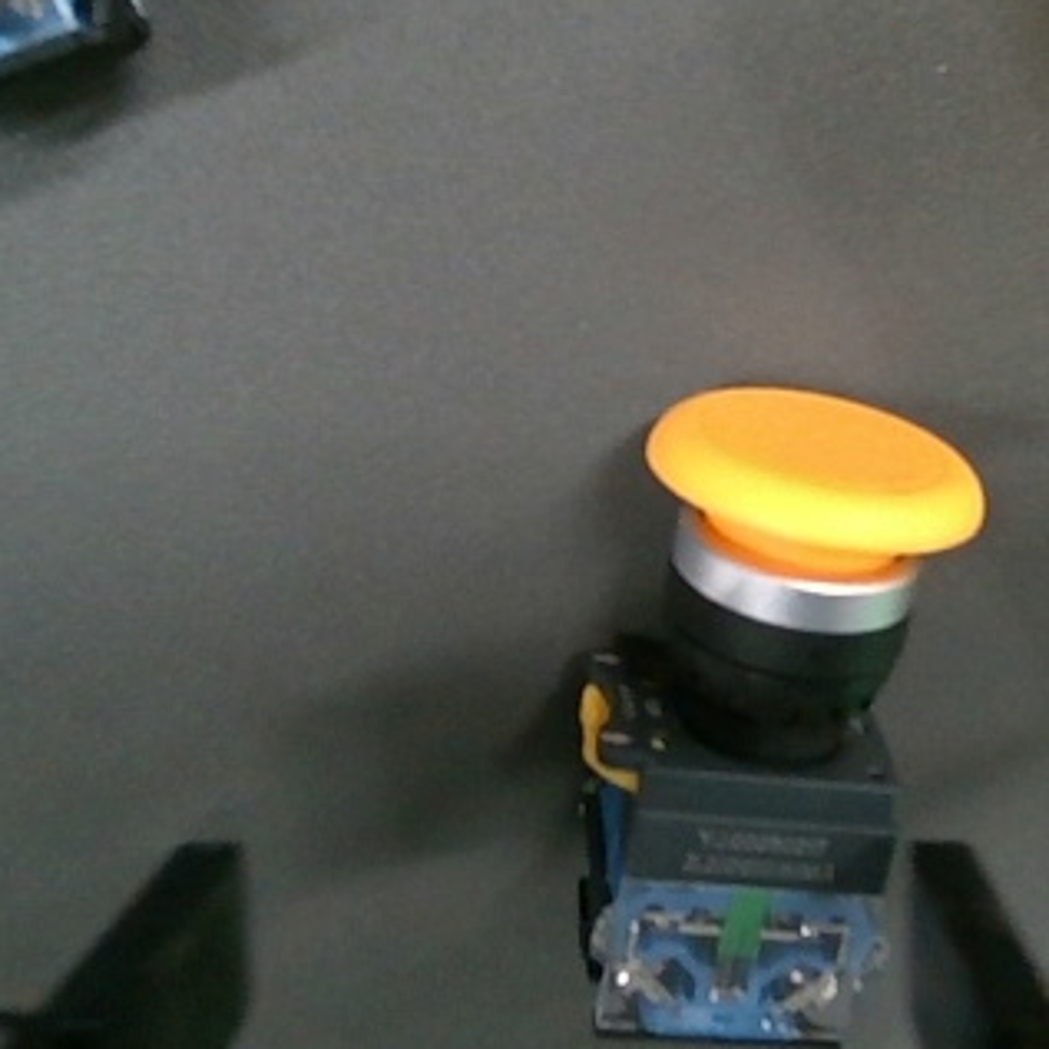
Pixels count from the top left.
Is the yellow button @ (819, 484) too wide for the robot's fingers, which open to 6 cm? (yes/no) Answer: No.
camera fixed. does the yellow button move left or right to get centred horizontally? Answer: Left.
